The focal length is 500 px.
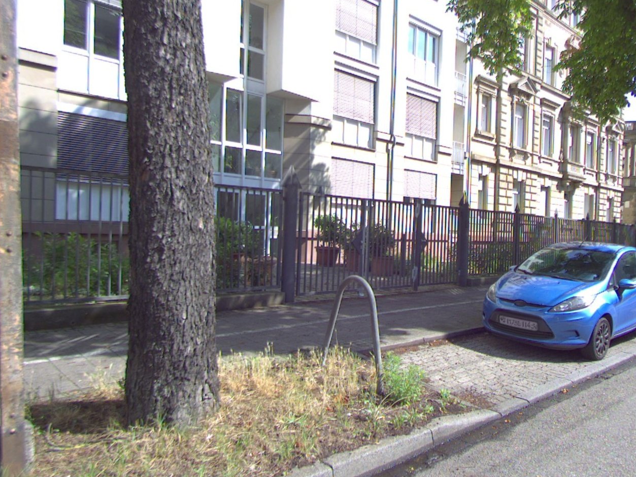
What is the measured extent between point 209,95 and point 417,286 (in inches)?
340

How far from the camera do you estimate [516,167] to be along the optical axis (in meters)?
24.8

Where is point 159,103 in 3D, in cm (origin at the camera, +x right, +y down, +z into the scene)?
(-100, -83, 331)

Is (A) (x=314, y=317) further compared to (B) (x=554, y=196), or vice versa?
(B) (x=554, y=196)

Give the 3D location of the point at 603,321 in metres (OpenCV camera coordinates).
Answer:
(3.73, 1.05, 6.26)

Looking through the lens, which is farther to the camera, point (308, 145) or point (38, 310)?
point (308, 145)

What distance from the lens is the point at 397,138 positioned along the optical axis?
63.0 ft

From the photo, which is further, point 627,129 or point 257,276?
point 627,129

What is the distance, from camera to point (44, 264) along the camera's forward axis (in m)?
7.31

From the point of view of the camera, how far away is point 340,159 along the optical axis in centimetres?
1768

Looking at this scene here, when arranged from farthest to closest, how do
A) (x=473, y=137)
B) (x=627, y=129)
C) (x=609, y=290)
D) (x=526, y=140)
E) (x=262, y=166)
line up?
(x=627, y=129)
(x=526, y=140)
(x=473, y=137)
(x=262, y=166)
(x=609, y=290)

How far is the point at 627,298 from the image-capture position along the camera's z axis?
6.76 metres

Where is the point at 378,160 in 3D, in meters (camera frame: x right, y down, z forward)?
(2.30, -2.82, 18.76)

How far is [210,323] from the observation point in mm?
7214

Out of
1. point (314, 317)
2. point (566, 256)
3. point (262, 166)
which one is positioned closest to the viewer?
point (314, 317)

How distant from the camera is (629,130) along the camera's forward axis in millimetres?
33858

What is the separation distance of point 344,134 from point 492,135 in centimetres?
929

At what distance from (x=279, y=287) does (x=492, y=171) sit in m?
17.6

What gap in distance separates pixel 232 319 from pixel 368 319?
204cm

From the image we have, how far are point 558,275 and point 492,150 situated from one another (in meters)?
18.0

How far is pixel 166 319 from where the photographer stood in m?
7.48

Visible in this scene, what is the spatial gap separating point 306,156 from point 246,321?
1009cm

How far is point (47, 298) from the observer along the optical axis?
23.1ft
